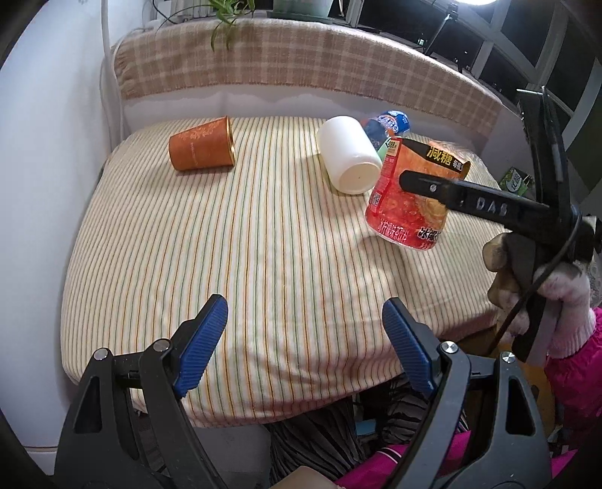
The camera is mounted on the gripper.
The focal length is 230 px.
- Estimate depth: the orange paper cup near [201, 149]. (in inches)
= 10.0
- The striped tablecloth near [245, 245] — depth? (in inches)
= 9.4
- Between the checked backrest near [301, 64] and the white cup near [350, 160], which is further from where the shot was taken?
= checked backrest
- Give the depth of the surface at [386, 258] relative to the camera. (in inches)
= 10.1
- If I drew a straight line from the checked backrest near [301, 64] to the striped tablecloth near [245, 245], how long would it be? (in inches)
= 13.4
- So how far away from us is the surface at [126, 207] in this picture? (in inches)
= 9.5
- Depth of the surface at [198, 233] from the viewer? (in inches)
= 9.3
